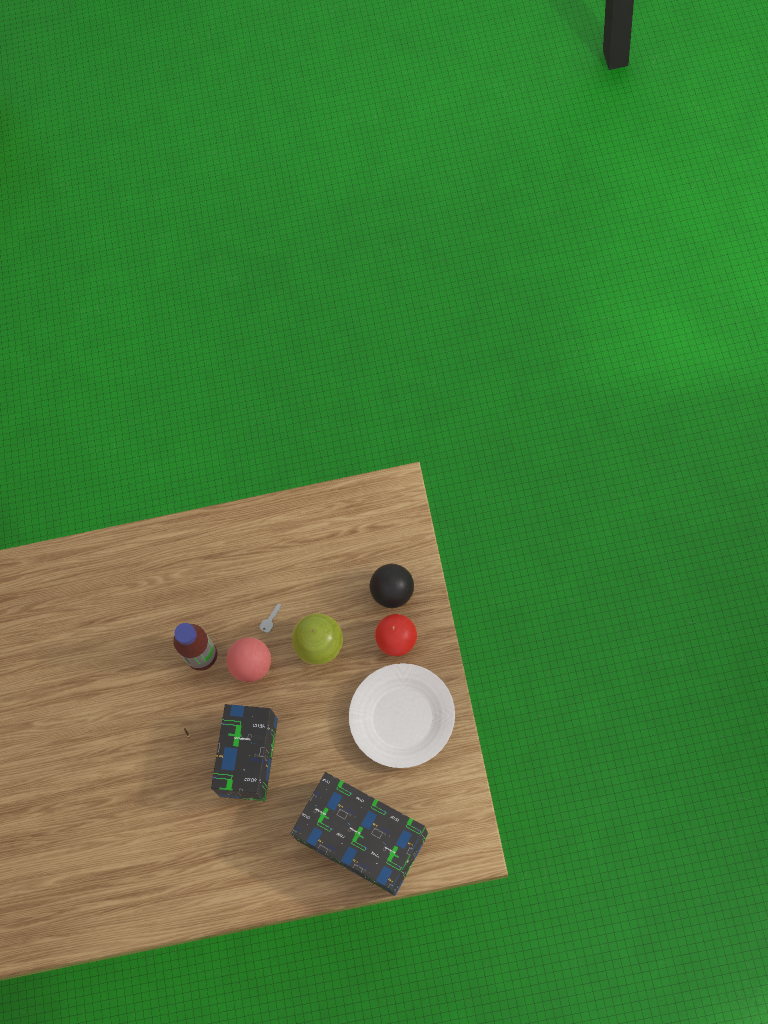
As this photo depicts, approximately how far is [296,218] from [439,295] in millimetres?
394

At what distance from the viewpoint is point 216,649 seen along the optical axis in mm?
2178

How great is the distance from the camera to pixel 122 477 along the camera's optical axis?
305.5 centimetres

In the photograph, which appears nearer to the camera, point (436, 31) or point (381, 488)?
point (381, 488)

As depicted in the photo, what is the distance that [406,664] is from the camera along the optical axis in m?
2.121

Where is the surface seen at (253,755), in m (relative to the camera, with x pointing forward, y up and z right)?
(2.048, -0.350, -0.188)

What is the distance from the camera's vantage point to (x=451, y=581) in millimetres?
2890

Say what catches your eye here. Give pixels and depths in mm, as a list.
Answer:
- bottle (194, 646): 2090 mm
- ball (391, 585): 2122 mm

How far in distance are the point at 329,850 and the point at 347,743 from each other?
180mm

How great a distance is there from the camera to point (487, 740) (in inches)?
108.59

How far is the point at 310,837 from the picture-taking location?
6.533 ft

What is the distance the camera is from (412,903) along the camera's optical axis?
265.6cm

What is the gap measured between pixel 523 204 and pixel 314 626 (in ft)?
4.810

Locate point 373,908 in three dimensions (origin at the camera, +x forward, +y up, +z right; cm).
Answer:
(266.0, -74.0, -2.0)

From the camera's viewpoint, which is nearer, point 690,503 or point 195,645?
point 195,645

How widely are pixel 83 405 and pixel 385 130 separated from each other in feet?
3.135

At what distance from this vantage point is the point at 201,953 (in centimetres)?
266.0

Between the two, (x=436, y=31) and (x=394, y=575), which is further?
(x=436, y=31)
